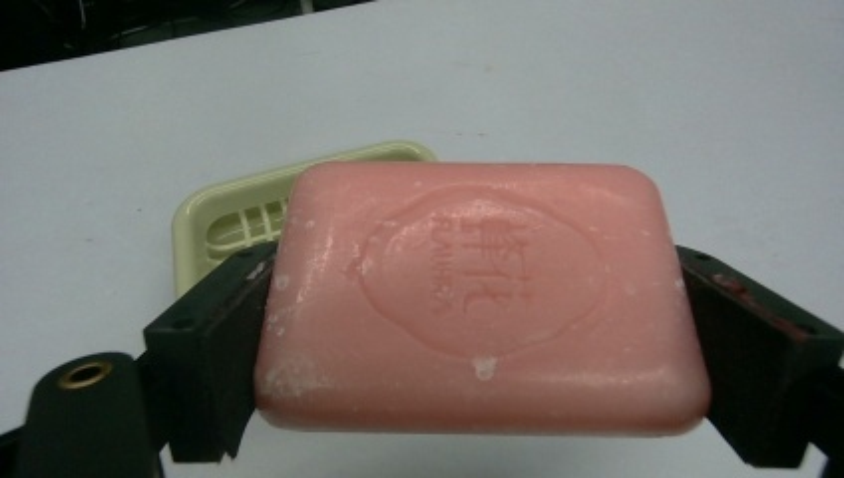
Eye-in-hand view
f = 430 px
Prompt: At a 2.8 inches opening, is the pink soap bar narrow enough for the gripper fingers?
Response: Yes.

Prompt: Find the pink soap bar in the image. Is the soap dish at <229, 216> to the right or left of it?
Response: Left.

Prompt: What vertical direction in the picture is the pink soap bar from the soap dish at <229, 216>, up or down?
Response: Down.

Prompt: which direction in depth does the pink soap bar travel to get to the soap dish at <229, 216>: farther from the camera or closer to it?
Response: Farther.

